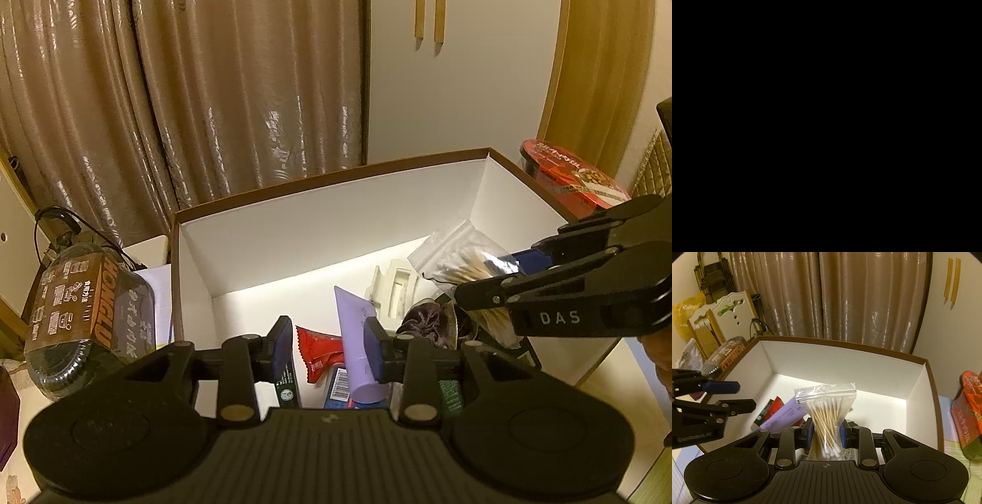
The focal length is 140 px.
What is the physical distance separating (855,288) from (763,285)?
84.1 centimetres

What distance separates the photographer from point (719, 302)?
587 mm

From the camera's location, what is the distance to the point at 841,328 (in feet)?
3.874

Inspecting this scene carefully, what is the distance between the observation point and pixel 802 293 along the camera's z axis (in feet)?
3.359

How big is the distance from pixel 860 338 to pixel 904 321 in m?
0.436

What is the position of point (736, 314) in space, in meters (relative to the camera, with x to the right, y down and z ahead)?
(-0.603, -0.480, 0.738)

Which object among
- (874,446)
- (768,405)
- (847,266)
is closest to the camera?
(874,446)

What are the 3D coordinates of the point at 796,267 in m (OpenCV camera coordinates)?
(-0.240, -0.936, 0.832)

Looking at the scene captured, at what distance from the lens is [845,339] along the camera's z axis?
1231 millimetres

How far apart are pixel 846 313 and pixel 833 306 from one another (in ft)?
0.396

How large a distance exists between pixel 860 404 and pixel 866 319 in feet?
3.244

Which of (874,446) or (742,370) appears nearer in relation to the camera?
(874,446)

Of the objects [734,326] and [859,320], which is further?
[859,320]

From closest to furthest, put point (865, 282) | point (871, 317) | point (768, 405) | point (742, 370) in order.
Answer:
point (742, 370), point (768, 405), point (865, 282), point (871, 317)

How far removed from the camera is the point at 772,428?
0.202 m

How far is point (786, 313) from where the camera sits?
116.9cm

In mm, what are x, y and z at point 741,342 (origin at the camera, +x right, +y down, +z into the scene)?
(-227, -116, 322)

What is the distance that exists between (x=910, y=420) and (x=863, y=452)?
210mm

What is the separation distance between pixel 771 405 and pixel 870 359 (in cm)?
19.6

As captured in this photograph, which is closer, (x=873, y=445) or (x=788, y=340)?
(x=873, y=445)

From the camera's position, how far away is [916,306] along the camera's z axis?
74.2 centimetres

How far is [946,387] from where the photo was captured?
1.427 feet

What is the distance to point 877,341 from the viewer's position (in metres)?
1.136
